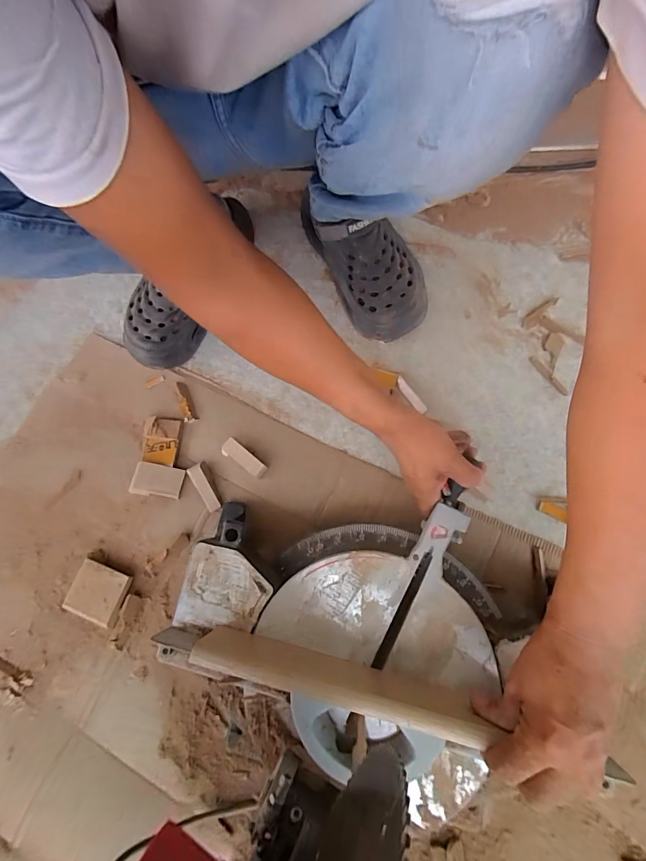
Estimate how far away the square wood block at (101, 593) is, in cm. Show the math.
Edge pixels: (109, 567), (85, 620)
Real span ≈ 7.7 cm
Apparent span = sqrt((109 - 85)^2 + (620 - 567)^2) = 58 px
Focal length ≈ 390 px
Depth = focal length * real span / apparent span = 390 * 7.7 / 58 = 51.8 cm
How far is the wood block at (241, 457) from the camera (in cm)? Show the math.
Edge pixels: (224, 443), (264, 474)
Real span ≈ 7.2 cm
Apparent span = sqrt((264 - 224)^2 + (474 - 443)^2) = 51 px
Depth = focal length * real span / apparent span = 390 * 7.2 / 51 = 55.1 cm
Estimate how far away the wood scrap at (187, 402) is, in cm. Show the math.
Edge pixels: (178, 381), (192, 422)
Real span ≈ 6.5 cm
Apparent span = sqrt((192 - 178)^2 + (422 - 381)^2) = 43 px
Depth = focal length * real span / apparent span = 390 * 6.5 / 43 = 59.0 cm
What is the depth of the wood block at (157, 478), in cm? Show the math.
Edge pixels: (132, 476), (182, 486)
Real span ≈ 7.1 cm
Apparent span = sqrt((182 - 132)^2 + (486 - 476)^2) = 51 px
Depth = focal length * real span / apparent span = 390 * 7.1 / 51 = 54.3 cm
